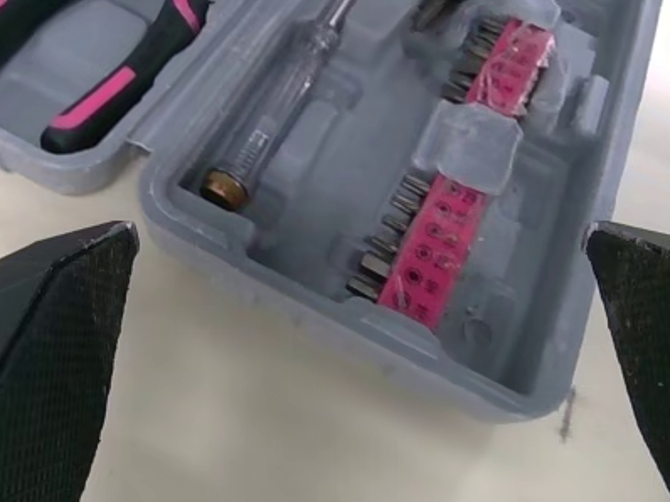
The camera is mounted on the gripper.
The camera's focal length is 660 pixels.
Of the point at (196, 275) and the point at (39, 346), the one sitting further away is the point at (196, 275).
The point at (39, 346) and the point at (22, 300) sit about 0.2 inches from each other.
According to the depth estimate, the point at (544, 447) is 7.1 inches from the camera.
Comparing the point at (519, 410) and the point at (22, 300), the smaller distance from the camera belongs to the point at (22, 300).
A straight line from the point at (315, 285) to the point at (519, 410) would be 2.3 inches long.
